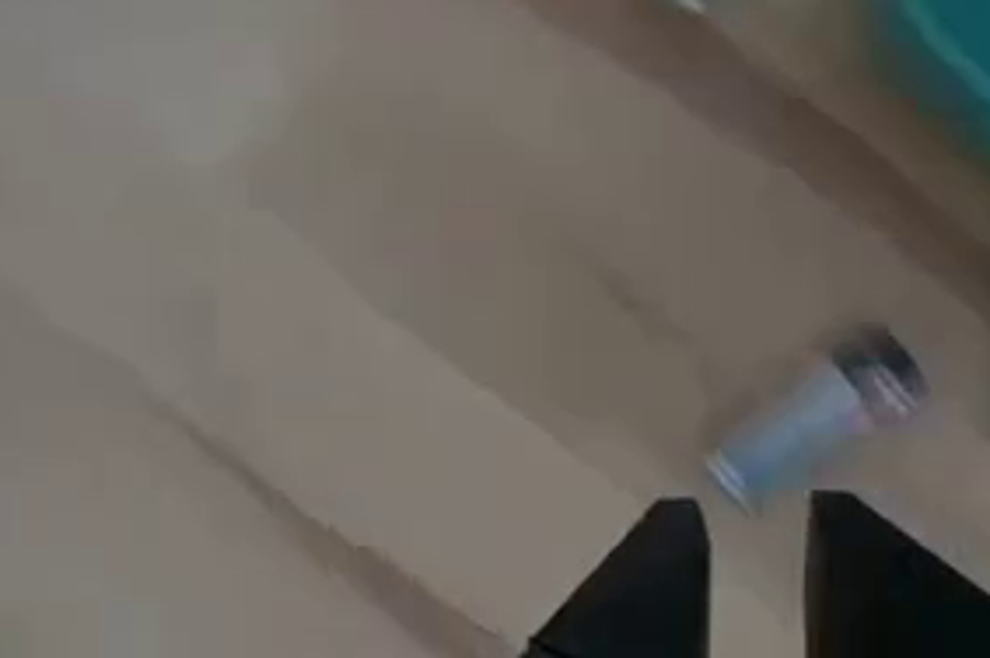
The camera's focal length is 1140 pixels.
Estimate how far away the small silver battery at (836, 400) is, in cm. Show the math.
Actual size: about 5.1 cm
Opposite edges: (711, 473), (911, 357)
Apparent size = sqrt((911 - 711)^2 + (473 - 357)^2) = 231 px
Distance from the camera = focal length * actual size / apparent size = 1140 * 5.1 / 231 = 25.2 cm
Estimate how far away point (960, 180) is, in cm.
24.6
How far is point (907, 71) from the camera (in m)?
0.244
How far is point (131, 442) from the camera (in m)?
0.248
